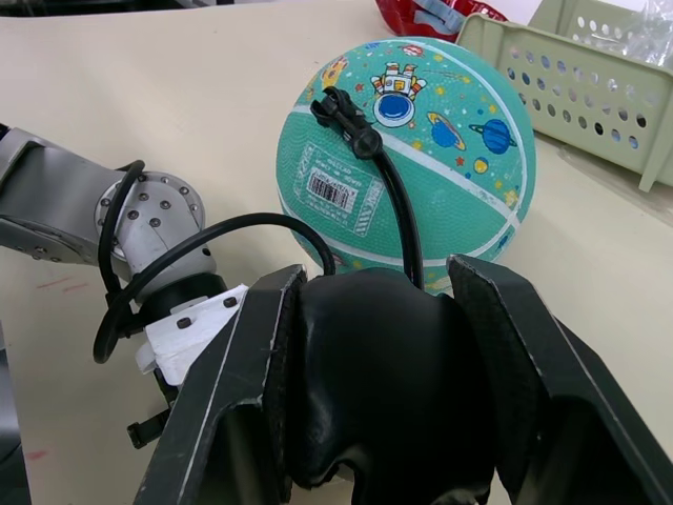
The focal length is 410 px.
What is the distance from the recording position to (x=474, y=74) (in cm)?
22.6

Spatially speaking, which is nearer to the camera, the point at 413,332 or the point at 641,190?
the point at 413,332

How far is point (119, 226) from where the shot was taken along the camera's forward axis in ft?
0.723

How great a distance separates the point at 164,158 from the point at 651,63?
18.66 inches

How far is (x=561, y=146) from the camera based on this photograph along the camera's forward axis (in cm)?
47.9

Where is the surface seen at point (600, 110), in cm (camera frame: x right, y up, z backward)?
(28.0, 14.6, -43.3)

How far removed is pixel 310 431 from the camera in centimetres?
6.4

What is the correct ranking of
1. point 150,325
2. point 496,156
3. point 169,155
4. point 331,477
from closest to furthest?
point 331,477
point 150,325
point 496,156
point 169,155

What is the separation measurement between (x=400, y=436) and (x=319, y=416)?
0.013 m

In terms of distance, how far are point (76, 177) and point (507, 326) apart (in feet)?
0.795

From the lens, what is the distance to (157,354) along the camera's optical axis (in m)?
0.161

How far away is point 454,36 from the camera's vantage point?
0.624 meters

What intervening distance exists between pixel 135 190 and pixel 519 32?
0.433m

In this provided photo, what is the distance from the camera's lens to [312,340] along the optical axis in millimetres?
71

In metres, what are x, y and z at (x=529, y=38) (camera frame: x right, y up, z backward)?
(0.209, 0.229, -0.443)

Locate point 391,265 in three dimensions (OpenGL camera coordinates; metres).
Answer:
(0.031, -0.010, -0.234)

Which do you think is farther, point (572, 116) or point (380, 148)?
point (572, 116)

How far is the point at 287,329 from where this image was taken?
0.237 ft

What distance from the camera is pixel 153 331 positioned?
0.563 feet

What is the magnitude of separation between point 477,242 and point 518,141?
60 mm

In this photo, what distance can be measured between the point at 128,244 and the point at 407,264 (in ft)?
0.488

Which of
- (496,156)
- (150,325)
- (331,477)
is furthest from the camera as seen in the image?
(496,156)
